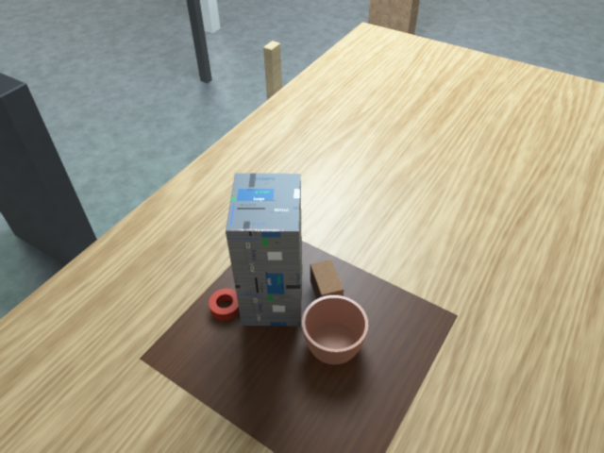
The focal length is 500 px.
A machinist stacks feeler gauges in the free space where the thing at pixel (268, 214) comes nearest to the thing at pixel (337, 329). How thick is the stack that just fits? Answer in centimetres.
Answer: 1 centimeter
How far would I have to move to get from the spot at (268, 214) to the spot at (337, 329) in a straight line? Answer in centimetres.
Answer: 28 centimeters
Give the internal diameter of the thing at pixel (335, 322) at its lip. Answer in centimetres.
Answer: 10 centimeters
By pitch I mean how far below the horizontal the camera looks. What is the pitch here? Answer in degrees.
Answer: 46 degrees
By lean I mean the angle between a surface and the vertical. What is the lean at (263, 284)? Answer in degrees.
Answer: 0 degrees
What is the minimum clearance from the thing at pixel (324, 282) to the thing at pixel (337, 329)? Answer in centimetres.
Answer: 1 centimeter
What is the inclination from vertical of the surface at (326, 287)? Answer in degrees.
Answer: 89 degrees
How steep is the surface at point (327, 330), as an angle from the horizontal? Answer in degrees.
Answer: 0 degrees
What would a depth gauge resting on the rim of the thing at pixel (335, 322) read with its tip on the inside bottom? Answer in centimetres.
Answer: 6 centimeters
